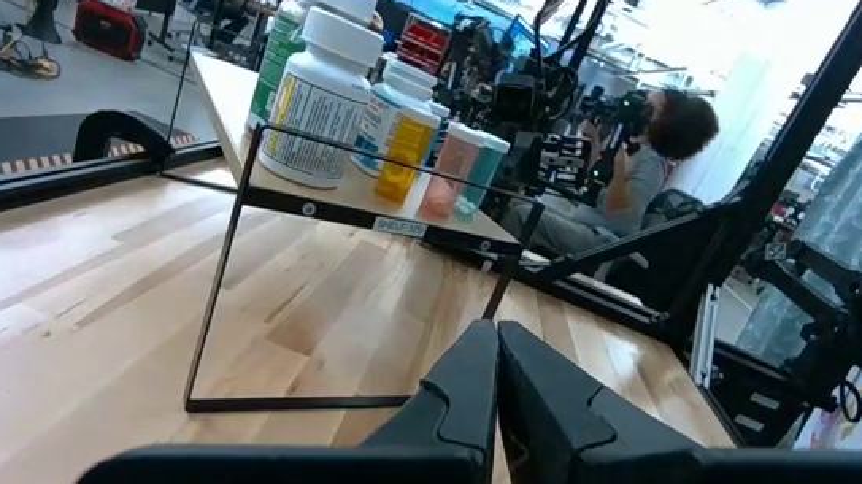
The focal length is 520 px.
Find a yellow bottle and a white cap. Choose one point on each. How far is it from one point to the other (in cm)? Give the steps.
Yellow bottle: pixel (416, 124), depth ≈ 32.6 cm
White cap: pixel (350, 40), depth ≈ 27.4 cm
Offset across the image ≈ 4.5 cm
Depth offset = 32.6 - 27.4 = 5.2 cm
Total distance = √(offset across the image² + depth offset²) = √(4.5² + 5.2²) = 6.9 cm
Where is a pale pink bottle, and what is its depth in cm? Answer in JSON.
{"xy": [462, 143], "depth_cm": 34.3}
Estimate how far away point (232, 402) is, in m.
0.327
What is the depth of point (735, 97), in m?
4.675
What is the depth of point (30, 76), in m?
3.188
